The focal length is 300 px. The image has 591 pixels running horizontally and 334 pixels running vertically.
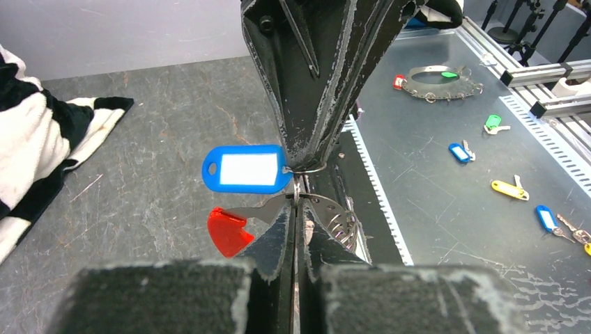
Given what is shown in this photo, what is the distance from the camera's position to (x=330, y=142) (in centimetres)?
12.1

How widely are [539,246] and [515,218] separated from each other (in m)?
0.051

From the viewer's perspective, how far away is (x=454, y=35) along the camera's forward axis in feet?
2.759

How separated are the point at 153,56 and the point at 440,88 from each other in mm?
725

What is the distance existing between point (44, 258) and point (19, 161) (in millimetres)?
163

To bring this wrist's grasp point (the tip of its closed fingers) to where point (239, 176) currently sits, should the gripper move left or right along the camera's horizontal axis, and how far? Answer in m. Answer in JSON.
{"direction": "left", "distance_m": 0.026}

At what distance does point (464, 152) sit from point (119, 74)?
2.700 feet

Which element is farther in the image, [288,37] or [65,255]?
[65,255]

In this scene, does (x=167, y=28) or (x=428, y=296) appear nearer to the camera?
(x=428, y=296)

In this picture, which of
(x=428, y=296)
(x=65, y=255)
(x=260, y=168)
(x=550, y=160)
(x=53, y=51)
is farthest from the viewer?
(x=53, y=51)

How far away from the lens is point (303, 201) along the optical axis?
0.470ft

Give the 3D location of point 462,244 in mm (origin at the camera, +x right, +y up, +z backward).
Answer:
(248, -117, -457)

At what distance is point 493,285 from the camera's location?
32 mm

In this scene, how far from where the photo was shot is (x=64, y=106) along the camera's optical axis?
0.583 metres

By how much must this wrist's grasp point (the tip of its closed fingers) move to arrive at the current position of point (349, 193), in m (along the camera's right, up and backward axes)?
(0.087, -0.025, -0.370)

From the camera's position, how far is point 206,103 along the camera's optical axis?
0.683 m

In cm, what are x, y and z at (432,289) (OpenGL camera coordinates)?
(1.4, -1.3, -3.2)

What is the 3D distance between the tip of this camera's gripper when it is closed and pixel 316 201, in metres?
0.012

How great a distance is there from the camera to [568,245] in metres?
0.452

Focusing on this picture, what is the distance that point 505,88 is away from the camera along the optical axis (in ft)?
2.257

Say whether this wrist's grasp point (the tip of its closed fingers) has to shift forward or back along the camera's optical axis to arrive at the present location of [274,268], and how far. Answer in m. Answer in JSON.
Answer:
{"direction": "back", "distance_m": 0.077}

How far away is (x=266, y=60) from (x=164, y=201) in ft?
1.489

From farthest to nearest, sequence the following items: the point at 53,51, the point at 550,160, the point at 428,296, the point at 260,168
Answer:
the point at 53,51, the point at 550,160, the point at 260,168, the point at 428,296

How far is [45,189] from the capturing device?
0.523 meters

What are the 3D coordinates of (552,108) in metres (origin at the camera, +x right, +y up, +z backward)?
(0.519, 0.123, -0.613)

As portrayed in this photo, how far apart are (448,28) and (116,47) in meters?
0.879

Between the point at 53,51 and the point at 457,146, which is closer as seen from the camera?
the point at 457,146
